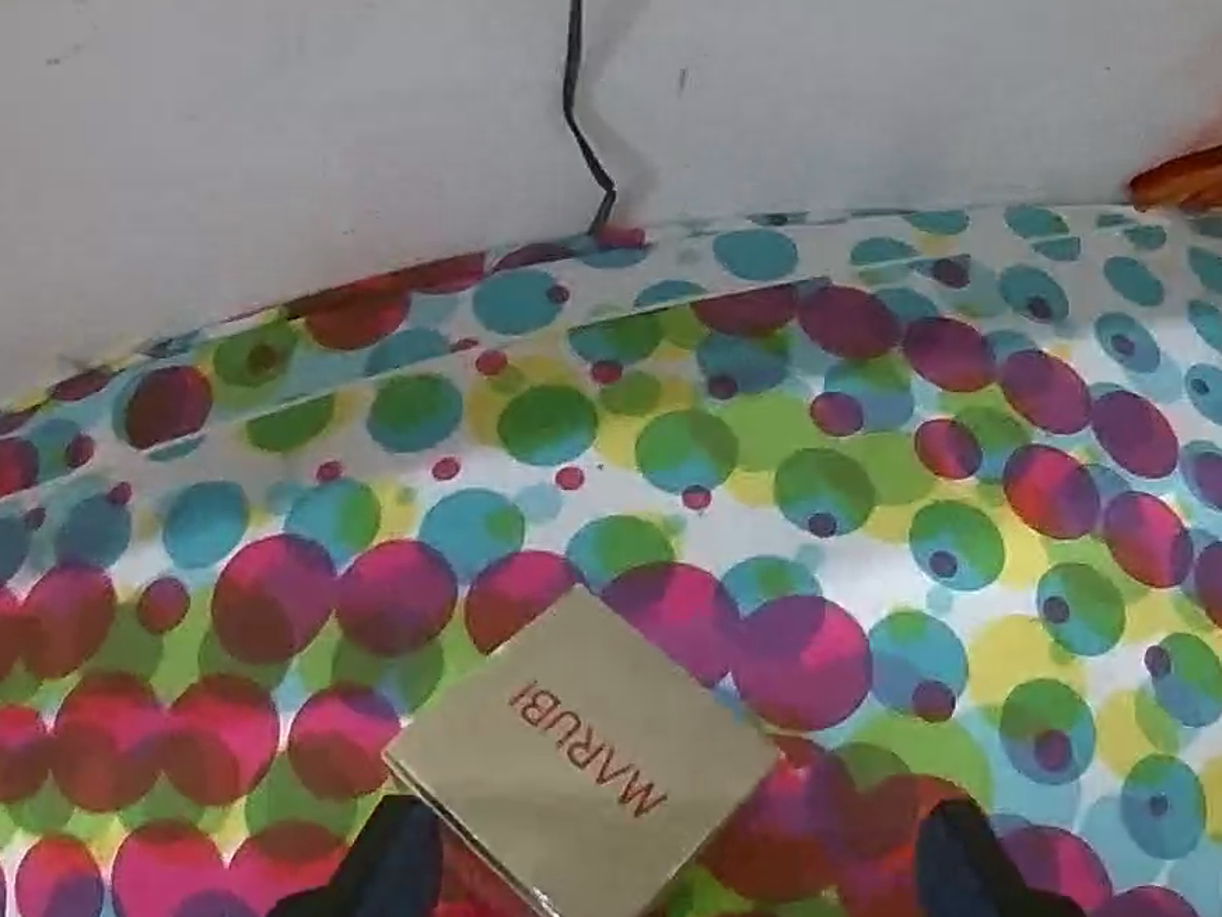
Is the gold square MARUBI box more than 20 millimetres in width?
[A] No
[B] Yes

[B] Yes

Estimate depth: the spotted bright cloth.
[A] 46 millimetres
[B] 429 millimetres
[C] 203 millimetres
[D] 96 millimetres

[C] 203 millimetres

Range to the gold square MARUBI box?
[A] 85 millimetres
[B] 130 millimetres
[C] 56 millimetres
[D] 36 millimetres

[B] 130 millimetres

